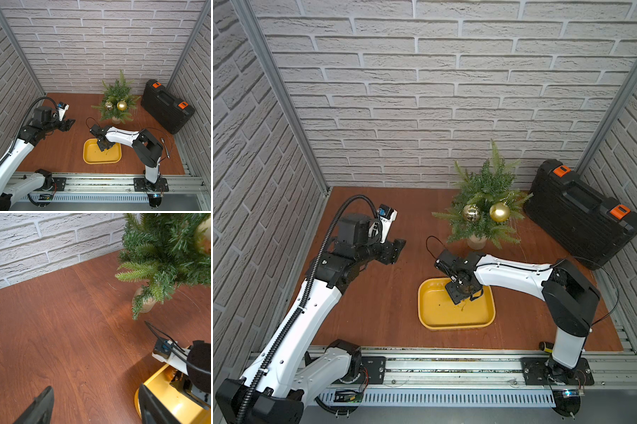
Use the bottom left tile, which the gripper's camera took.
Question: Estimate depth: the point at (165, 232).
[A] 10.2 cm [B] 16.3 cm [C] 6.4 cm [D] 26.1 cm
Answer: [D]

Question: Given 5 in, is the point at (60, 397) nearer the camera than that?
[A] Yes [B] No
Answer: [B]

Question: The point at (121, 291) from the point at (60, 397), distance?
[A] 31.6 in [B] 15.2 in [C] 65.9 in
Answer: [B]

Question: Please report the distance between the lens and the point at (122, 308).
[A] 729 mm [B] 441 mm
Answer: [B]

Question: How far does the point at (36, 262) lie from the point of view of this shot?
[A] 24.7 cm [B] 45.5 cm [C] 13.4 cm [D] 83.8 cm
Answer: [B]

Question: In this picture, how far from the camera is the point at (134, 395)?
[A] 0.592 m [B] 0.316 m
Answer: [B]

